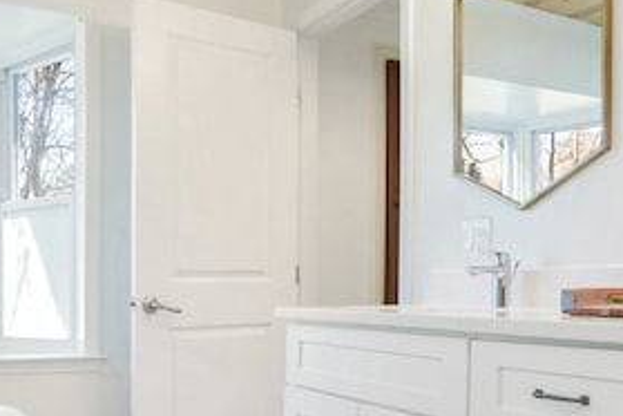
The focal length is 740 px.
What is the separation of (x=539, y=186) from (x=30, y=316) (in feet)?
7.36

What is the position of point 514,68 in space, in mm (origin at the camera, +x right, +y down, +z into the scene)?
(580, -394, 2252)

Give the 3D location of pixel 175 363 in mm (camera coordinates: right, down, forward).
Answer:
(-534, 608, 2804)

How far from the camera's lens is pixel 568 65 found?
208 cm

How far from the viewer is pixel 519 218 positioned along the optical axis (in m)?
2.19

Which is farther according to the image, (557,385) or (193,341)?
(193,341)

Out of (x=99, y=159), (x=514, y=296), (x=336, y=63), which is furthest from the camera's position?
(x=336, y=63)

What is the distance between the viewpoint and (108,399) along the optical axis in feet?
9.71

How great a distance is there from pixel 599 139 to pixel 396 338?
0.76 m

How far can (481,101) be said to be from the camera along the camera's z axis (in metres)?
2.35

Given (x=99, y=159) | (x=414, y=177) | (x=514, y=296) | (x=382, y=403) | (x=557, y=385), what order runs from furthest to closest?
(x=99, y=159)
(x=414, y=177)
(x=514, y=296)
(x=382, y=403)
(x=557, y=385)

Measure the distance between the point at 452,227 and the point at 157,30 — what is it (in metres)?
1.38

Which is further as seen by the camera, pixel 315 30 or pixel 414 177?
pixel 315 30

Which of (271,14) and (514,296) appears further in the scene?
(271,14)

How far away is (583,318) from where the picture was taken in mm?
1401

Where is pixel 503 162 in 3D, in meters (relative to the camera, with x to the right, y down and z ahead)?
(0.56, -0.13, 2.26)

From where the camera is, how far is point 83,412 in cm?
290

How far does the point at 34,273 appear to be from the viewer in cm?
323

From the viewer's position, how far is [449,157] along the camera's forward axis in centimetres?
246

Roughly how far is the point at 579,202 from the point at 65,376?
202cm

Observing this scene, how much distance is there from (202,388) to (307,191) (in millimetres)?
994

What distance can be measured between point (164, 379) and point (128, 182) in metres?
0.86

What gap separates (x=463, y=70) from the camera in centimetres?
242
